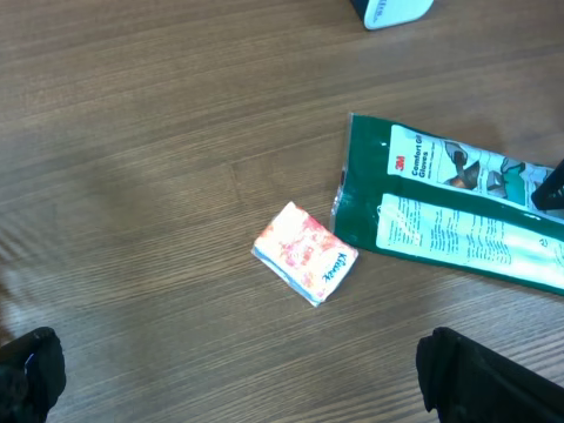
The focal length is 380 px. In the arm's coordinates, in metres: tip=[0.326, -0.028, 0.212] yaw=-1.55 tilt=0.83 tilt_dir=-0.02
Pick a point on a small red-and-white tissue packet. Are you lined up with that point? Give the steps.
Small red-and-white tissue packet: at (299, 248)
Spot straight below the gripper: (231, 356)
Error right in the image ≈ 0.053 m
Error up in the image ≈ 0.084 m
Image right, in the arm's axes = (cos(yaw), sin(yaw)) = (cos(-1.55), sin(-1.55)) = (0.021, -1.000)
Image up, in the arm's axes = (-sin(yaw), cos(yaw)) = (1.000, 0.021)
Move = error right × image right + error up × image up = 0.053 × (0.021, -1.000) + 0.084 × (1.000, 0.021) = (0.085, -0.051) m
Goal = tip + move = (0.326, -0.028) + (0.085, -0.051) = (0.411, -0.079) m
Distance to move = √(0.085² + (-0.051)²) = 0.099 m
Lined up (within 0.02 m)? 0.099 ≥ 0.02, so no
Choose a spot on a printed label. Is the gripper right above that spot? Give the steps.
Printed label: at (440, 162)
Spot straight below the gripper: (231, 356)
Error right in the image ≈ 0.201 m
Error up in the image ≈ 0.179 m
Image right, in the arm's axes = (cos(yaw), sin(yaw)) = (cos(-1.55), sin(-1.55)) = (0.021, -1.000)
Image up, in the arm's axes = (-sin(yaw), cos(yaw)) = (1.000, 0.021)
Move = error right × image right + error up × image up = 0.201 × (0.021, -1.000) + 0.179 × (1.000, 0.021) = (0.183, -0.197) m
Goal = tip + move = (0.326, -0.028) + (0.183, -0.197) = (0.509, -0.225) m
Distance to move = √(0.183² + (-0.197)²) = 0.269 m
Lined up (within 0.02 m)? 0.269 ≥ 0.02, so no
